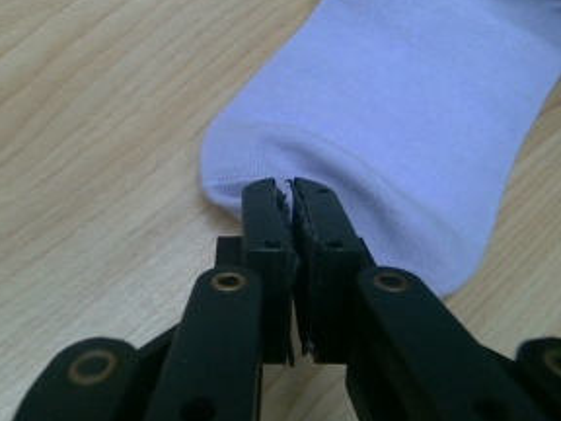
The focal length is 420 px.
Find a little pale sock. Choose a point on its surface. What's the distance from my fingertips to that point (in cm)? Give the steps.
Where the fingertips would meet: at (277, 219), depth ≈ 11.4 cm
Little pale sock: at (386, 110), depth ≈ 12.0 cm
Ahead = object depth - fingertip depth = 12.0 - 11.4 = 0.6 cm
Right of the fingertips ≈ 3.2 cm
Down from the fingertips ≈ -3.1 cm
Straight-line distance = sqrt(ahead^2 + right^2 + down^2) = sqrt(0.6^2 + 3.2^2 + (-3.1)^2) = 4.5 cm
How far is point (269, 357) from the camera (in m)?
0.08
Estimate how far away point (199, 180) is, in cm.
11.9
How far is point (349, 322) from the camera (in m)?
0.07
